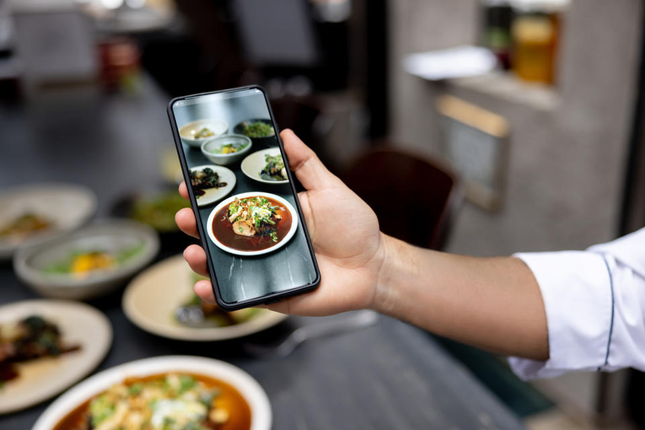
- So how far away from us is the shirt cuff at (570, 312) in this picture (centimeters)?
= 76.0
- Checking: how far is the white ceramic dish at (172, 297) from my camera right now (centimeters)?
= 97.6
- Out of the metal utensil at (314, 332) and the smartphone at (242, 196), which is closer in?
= smartphone
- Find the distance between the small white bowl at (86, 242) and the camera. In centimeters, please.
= 109.1
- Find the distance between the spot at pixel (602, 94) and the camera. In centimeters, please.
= 129.1
